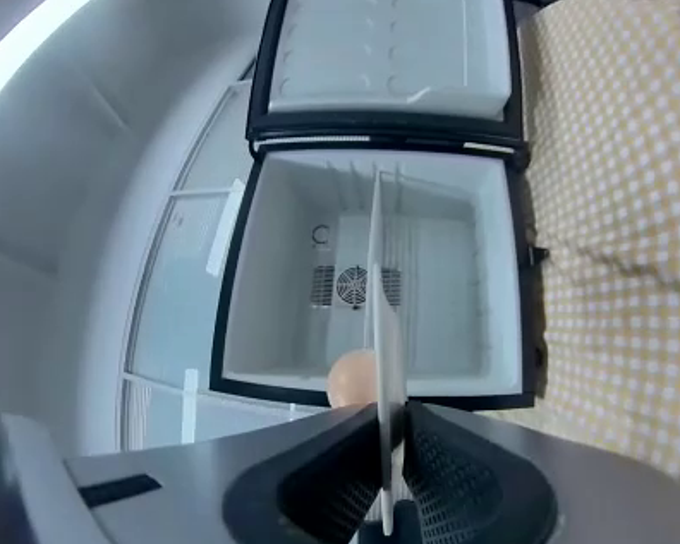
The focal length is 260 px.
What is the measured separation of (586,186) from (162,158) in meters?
2.381

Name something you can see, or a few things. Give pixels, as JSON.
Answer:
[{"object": "plate", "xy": [383, 321]}, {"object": "egg", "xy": [351, 378]}]

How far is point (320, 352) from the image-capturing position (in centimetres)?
54.7

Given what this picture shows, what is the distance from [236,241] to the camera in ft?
1.349

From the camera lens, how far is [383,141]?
0.400 metres

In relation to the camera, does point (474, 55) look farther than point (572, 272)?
Yes

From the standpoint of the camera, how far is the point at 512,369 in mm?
291

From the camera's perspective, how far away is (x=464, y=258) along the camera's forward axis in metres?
0.534

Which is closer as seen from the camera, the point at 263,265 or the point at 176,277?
the point at 263,265

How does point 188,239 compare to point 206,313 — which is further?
point 188,239

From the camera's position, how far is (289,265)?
540 mm

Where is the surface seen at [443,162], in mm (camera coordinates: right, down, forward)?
(171, -191, 400)

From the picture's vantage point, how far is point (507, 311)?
32.7 centimetres

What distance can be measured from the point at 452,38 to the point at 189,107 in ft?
7.994

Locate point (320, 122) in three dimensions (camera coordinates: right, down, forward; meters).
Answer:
(-0.038, -0.235, 0.385)

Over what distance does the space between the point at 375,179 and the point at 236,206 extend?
121.0 cm

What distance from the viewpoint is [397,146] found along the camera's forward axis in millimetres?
408

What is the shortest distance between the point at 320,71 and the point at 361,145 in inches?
5.67
